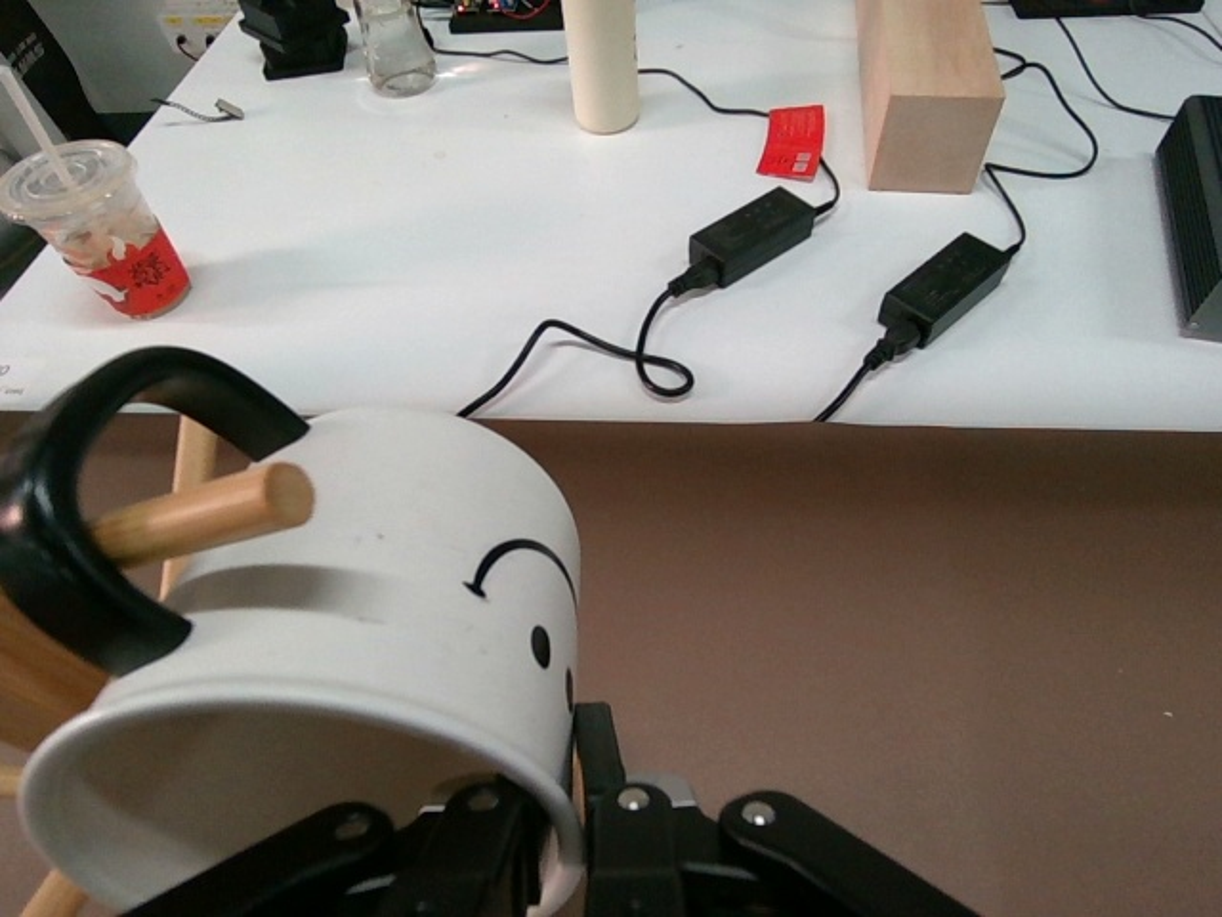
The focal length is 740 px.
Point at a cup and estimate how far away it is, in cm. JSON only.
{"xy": [96, 220], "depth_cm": 56.1}
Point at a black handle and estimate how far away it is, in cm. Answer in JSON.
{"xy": [58, 574], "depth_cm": 9.7}
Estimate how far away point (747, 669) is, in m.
0.421
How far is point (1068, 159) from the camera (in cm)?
67.4
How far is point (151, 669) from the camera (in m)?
0.106
